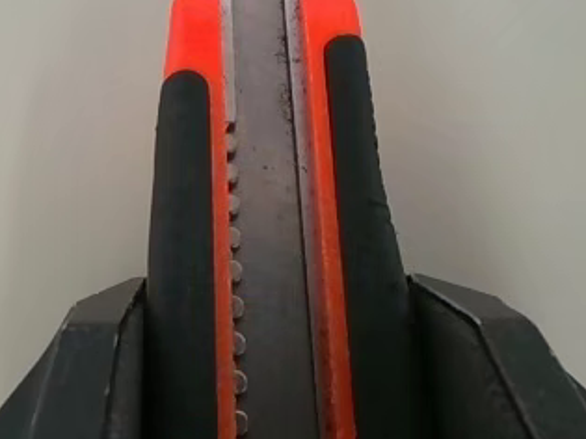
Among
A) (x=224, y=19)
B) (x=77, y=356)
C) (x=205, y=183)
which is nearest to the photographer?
(x=77, y=356)

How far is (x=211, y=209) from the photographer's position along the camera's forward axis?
0.092m

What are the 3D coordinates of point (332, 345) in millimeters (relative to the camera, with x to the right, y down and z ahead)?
(4, 14, 82)

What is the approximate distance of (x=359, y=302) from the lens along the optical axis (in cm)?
8.5

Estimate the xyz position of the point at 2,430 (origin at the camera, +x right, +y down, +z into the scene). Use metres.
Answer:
(-0.027, 0.020, 0.064)

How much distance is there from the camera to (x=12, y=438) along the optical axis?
63mm

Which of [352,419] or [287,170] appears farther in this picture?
[287,170]

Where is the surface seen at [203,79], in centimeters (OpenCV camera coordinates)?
(-1.3, -2.0, 10.4)

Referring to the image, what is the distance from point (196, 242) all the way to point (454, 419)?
3.6 centimetres

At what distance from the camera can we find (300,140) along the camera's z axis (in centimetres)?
10.2

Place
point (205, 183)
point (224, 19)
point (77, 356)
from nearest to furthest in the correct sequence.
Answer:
1. point (77, 356)
2. point (205, 183)
3. point (224, 19)

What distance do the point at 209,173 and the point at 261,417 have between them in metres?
0.032

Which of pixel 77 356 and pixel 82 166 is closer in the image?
pixel 77 356

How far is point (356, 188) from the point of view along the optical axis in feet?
0.306

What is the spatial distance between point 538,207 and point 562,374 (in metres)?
0.045

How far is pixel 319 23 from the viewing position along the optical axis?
10.9cm

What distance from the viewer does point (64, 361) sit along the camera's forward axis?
0.227 ft

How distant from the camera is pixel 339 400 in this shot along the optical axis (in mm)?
79

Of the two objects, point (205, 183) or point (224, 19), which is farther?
point (224, 19)

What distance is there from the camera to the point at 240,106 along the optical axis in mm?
109

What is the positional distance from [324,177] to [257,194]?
0.43 inches

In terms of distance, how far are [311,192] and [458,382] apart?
0.102 feet
